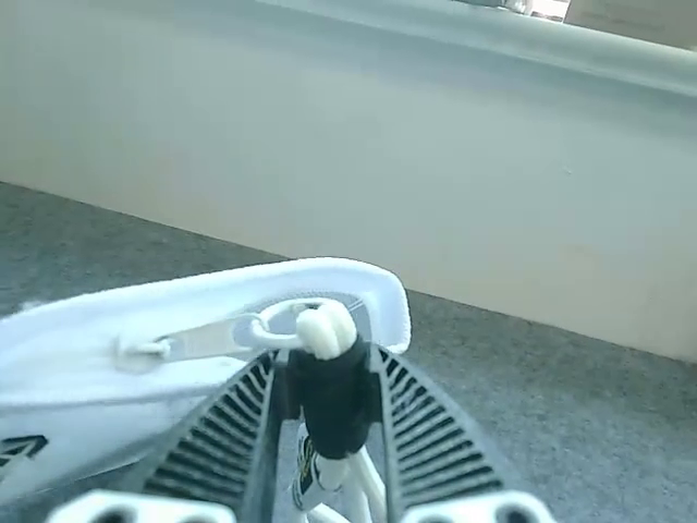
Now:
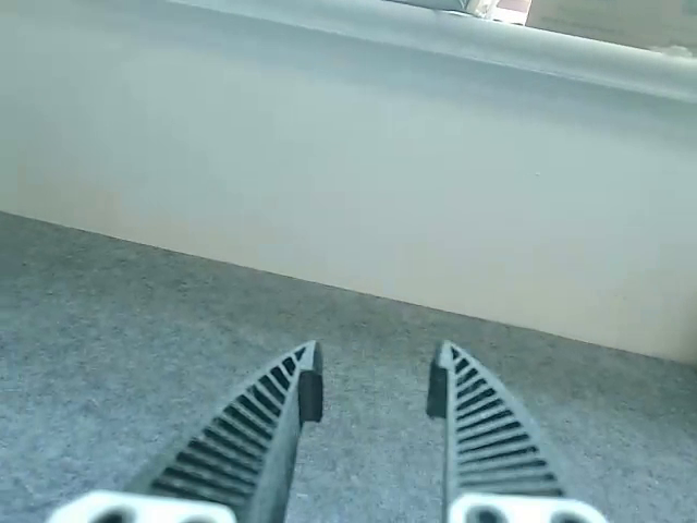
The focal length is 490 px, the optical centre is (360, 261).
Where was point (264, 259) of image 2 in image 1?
[291, 247]
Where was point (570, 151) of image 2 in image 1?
[603, 151]
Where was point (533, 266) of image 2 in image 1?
[559, 264]
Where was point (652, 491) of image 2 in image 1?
[668, 494]
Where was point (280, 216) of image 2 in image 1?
[309, 205]
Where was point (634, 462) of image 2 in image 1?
[651, 464]
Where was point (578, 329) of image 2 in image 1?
[602, 329]
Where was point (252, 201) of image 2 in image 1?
[282, 189]
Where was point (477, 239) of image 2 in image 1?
[504, 235]
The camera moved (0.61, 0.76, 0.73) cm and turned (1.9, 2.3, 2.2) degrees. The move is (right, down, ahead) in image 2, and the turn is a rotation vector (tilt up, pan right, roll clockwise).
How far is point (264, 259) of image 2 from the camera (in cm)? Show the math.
In image 1: (291, 247)
Lens distortion: small
With the camera's turn undone = (291, 247) rotated by (-1.9, -2.3, -2.2) degrees = (271, 266)
Shift in x = 271 − 264 = 7 px, too small to triangulate
Depth ≈ 53.3 cm
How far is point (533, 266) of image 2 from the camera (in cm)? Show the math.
In image 1: (559, 264)
Lens distortion: small
With the camera's turn undone = (559, 264) rotated by (-1.9, -2.3, -2.2) degrees = (537, 273)
Shift in y = 273 − 266 = 7 px, too small to triangulate
Depth ≈ 48.1 cm
